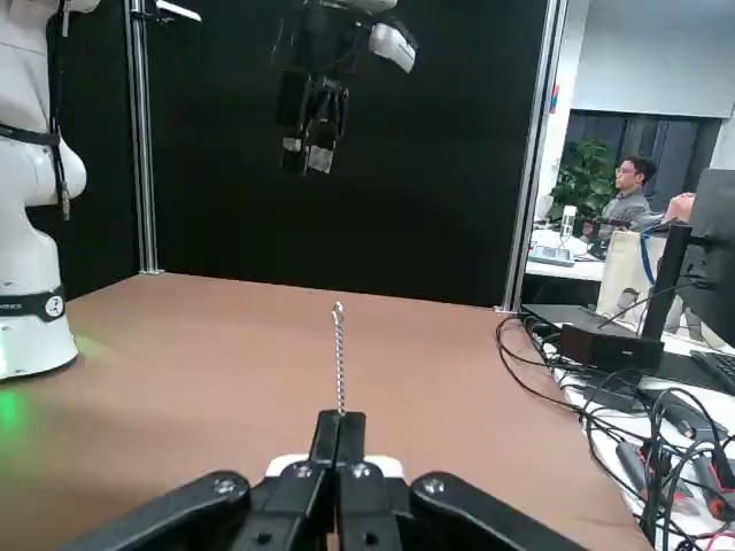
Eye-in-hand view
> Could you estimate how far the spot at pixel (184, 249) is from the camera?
146.5 cm
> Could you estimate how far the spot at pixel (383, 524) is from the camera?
8.2 cm
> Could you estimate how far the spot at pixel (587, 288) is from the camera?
198.0 cm
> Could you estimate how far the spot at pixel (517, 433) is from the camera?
73.6 cm
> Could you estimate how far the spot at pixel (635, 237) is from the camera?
140.9 cm
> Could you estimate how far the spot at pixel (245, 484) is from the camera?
10.5 cm
